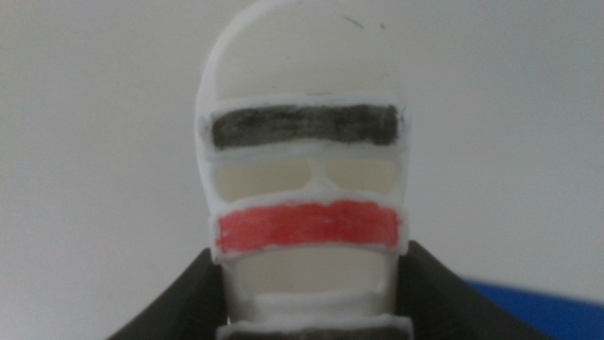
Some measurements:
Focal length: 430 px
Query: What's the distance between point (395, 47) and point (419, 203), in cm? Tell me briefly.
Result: Point (395, 47) and point (419, 203) sit about 8.6 cm from each other.
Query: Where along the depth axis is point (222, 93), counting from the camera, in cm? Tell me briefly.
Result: The depth of point (222, 93) is 10.5 cm.
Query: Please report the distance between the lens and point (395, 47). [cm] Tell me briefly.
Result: From where the picture was taken, point (395, 47) is about 22.2 cm away.
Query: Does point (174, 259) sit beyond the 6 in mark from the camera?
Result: yes
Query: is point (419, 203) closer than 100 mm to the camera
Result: no
